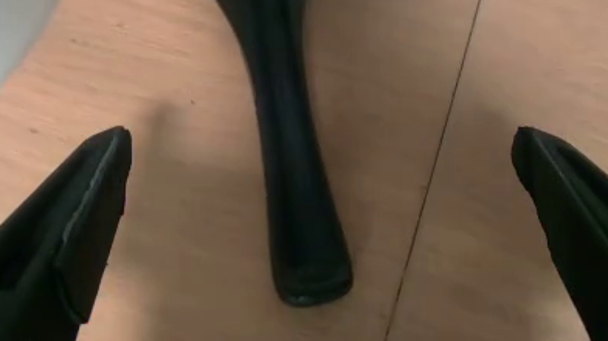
What depth does the camera see the black utensil handle seen at (x=266, y=92) at, in m?
Answer:
0.148 m
Distance, the spot at pixel (x=297, y=135) to the black utensil handle seen at (x=266, y=92), in m?
Answer:
0.017 m
i need the depth for the spot at pixel (x=297, y=135)
Answer in m.
Answer:
0.143 m
How far is the spot at pixel (x=89, y=172) from where the picture was taken, in m?
Answer:
0.105 m
I'm wondering how far the spot at pixel (x=89, y=172) is from the spot at pixel (x=11, y=278). Answer in m.
Answer:
0.029 m
Distance of the spot at pixel (x=494, y=37) from camera < 0.4 m?
Answer:
yes
Compare the spot at pixel (x=267, y=103) with the spot at pixel (x=11, y=278): which one is closer to the camera?
Answer:
the spot at pixel (x=11, y=278)
What depth would a depth sensor at the camera report for the spot at pixel (x=501, y=59), in m?
Answer:
0.161 m
